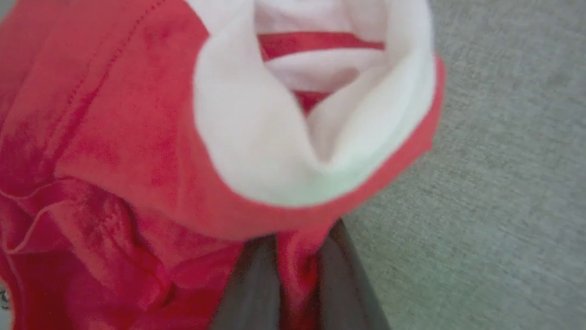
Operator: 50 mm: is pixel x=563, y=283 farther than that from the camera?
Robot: Yep
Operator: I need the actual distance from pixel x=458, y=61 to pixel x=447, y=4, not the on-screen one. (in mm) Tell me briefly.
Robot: Roughly 20 mm in a straight line.
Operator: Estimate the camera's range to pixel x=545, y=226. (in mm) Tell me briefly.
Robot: 86 mm.
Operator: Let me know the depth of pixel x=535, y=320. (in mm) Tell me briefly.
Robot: Close to 88 mm.
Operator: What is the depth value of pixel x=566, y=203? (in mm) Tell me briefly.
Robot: It's 84 mm away.
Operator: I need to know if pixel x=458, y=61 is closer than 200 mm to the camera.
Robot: Yep
